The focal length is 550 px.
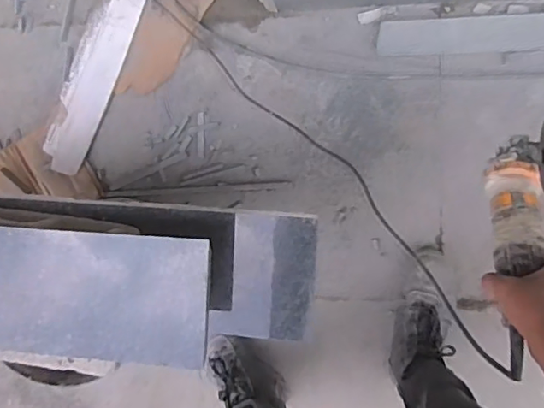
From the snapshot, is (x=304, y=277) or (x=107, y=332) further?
(x=304, y=277)

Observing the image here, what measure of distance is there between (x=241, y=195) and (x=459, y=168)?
0.47 meters

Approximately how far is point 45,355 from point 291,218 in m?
0.42

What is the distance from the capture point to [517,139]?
0.81m

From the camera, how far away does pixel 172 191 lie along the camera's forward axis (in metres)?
1.23

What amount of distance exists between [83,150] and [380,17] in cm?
71.6

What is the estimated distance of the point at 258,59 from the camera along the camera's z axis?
1171 mm

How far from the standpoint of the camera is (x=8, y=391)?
139.5 centimetres

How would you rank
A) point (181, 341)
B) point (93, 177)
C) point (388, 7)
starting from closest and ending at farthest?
1. point (181, 341)
2. point (388, 7)
3. point (93, 177)

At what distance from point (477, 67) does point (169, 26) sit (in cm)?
66.0

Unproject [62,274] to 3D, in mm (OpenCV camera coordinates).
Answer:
(-300, 96, 785)

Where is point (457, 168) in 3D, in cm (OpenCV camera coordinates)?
(39.2, -8.3, 120.1)

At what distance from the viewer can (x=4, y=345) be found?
0.83 meters

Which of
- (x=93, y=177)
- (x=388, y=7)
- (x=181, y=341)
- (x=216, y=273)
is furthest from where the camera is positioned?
(x=93, y=177)

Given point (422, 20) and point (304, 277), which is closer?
point (304, 277)

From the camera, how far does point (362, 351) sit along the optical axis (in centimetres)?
127.1

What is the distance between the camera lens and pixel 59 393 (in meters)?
1.39

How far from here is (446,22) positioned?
3.697 feet

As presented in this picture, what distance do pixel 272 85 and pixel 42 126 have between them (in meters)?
0.55

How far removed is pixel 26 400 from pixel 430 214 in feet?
3.50

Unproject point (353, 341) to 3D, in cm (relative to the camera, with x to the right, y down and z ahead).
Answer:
(17.5, 29.4, 126.7)

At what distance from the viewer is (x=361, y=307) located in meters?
1.24

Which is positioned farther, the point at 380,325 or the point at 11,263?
the point at 380,325
